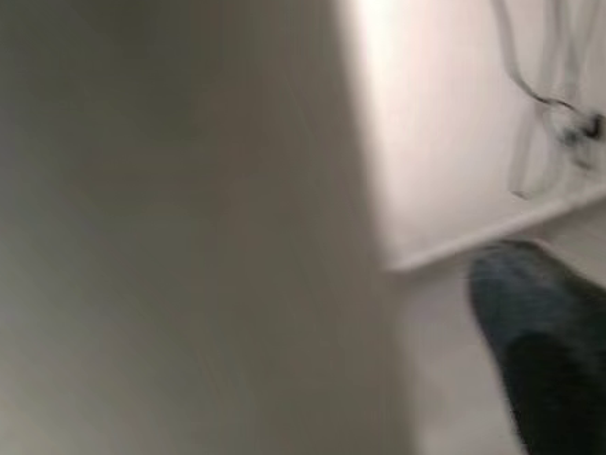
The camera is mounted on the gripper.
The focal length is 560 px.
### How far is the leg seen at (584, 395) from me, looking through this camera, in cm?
7.0 centimeters

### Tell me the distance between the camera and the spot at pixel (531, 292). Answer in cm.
8.0 centimeters

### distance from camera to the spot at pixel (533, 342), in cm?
7.6 centimeters

